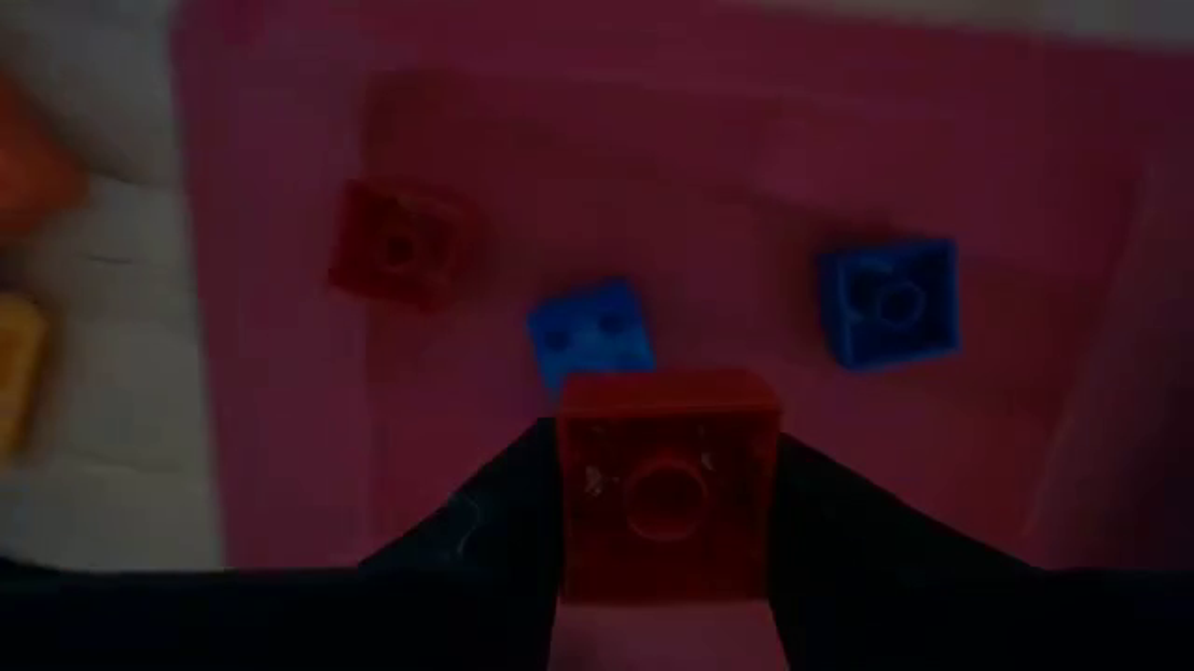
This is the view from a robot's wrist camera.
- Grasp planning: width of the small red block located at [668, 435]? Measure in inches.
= 1.2
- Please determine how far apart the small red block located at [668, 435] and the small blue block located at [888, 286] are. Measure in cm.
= 11.7
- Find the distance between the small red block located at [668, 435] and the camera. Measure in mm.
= 83
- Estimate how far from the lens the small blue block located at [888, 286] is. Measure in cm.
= 17.1
